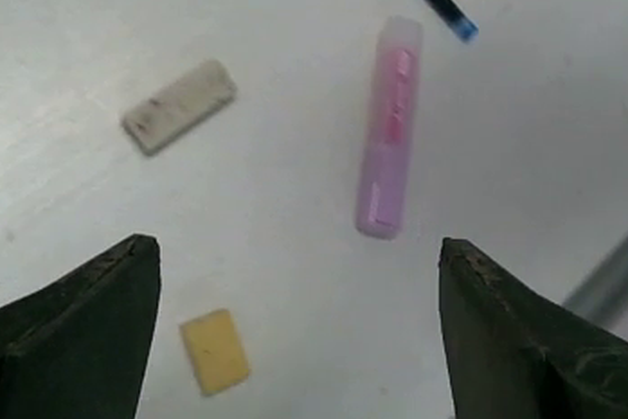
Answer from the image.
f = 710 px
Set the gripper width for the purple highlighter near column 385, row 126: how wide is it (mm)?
24 millimetres
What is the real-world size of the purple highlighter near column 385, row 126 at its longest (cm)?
11.8 centimetres
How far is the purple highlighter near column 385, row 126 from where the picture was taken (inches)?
14.6 inches
